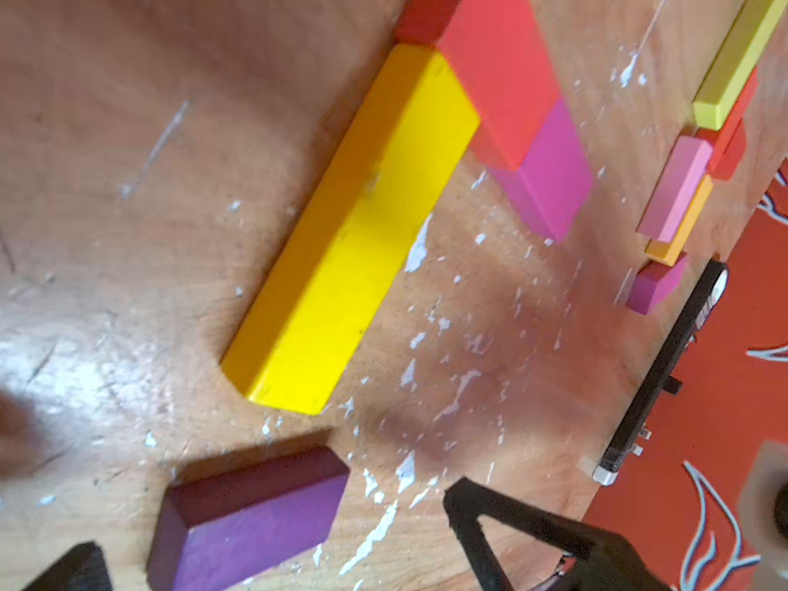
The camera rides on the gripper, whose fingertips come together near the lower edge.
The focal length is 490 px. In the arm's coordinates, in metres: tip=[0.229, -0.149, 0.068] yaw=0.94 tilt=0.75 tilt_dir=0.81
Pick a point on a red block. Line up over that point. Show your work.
Red block: at (468, 14)
Where the gripper would land: (207, 414)
Error right in the picture ≈ 0.074 m
Error up in the picture ≈ 0.084 m
Picture right, in the arm's axes = (cos(yaw), sin(yaw)) = (cos(0.94), sin(0.94)) = (0.590, 0.808)
Picture up, in the arm's axes = (-sin(yaw), cos(yaw)) = (-0.808, 0.590)
Move = error right × picture right + error up × picture up = 0.074 × (0.590, 0.808) + 0.084 × (-0.808, 0.590) = (-0.024, 0.109) m
New position = tip + move = (0.229, -0.149) + (-0.024, 0.109) = (0.205, -0.040) m
Distance to move = √((-0.024)² + 0.109²) = 0.112 m
Lined up already (within 0.02 m)? 0.112 ≥ 0.02, so no
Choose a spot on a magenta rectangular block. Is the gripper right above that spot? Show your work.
Magenta rectangular block: at (241, 520)
Where the gripper would land: (207, 414)
Error right in the picture ≈ -0.002 m
Error up in the picture ≈ -0.026 m
Picture right, in the arm's axes = (cos(yaw), sin(yaw)) = (cos(0.94), sin(0.94)) = (0.590, 0.808)
Picture up, in the arm's axes = (-sin(yaw), cos(yaw)) = (-0.808, 0.590)
Move = error right × picture right + error up × picture up = -0.002 × (0.590, 0.808) + (-0.026) × (-0.808, 0.590) = (0.020, -0.017) m
New position = tip + move = (0.229, -0.149) + (0.020, -0.017) = (0.249, -0.166) m
Distance to move = √(0.020² + (-0.017)²) = 0.026 m
Lined up (within 0.02 m)? 0.026 ≥ 0.02, so no
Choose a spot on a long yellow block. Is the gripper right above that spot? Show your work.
Long yellow block: at (663, 254)
Where the gripper would land: (207, 414)
Error right in the picture ≈ 0.335 m
Error up in the picture ≈ -0.070 m (as if seen from straight overhead; perspective puts the point's pixel above the landing spot)
Picture right, in the arm's axes = (cos(yaw), sin(yaw)) = (cos(0.94), sin(0.94)) = (0.590, 0.808)
Picture up, in the arm's axes = (-sin(yaw), cos(yaw)) = (-0.808, 0.590)
Move = error right × picture right + error up × picture up = 0.335 × (0.590, 0.808) + (-0.070) × (-0.808, 0.590) = (0.254, 0.229) m
New position = tip + move = (0.229, -0.149) + (0.254, 0.229) = (0.483, 0.080) m
Distance to move = √(0.254² + 0.229²) = 0.342 m
Lined up (within 0.02 m)? 0.342 ≥ 0.02, so no
